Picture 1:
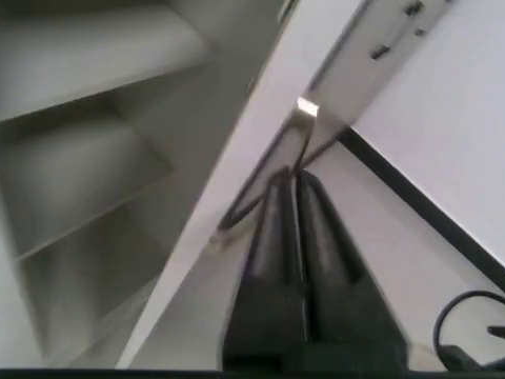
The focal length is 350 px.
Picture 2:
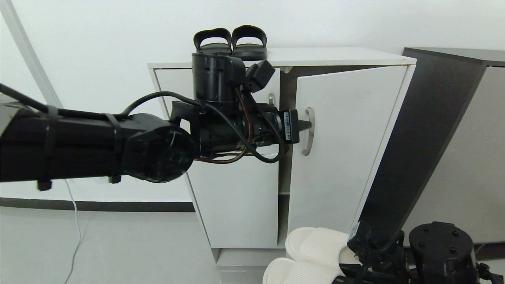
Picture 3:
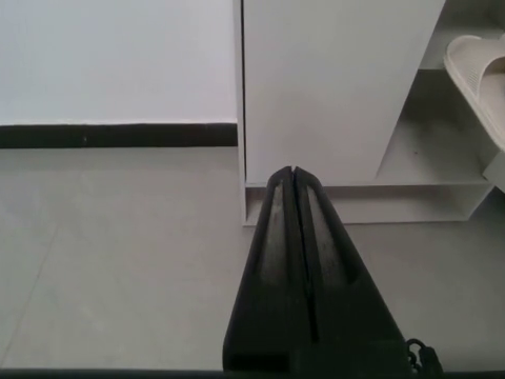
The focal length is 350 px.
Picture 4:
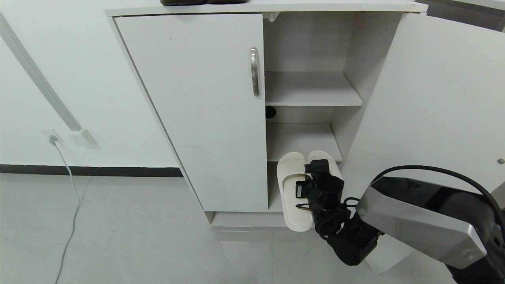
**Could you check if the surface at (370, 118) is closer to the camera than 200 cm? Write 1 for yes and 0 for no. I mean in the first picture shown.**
1

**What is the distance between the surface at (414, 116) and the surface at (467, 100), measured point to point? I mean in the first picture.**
13.1 cm

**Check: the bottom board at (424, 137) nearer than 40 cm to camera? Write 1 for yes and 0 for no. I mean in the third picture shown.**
0

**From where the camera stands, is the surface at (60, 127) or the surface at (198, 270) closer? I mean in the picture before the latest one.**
the surface at (198, 270)

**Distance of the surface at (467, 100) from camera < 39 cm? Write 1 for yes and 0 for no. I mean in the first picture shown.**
0

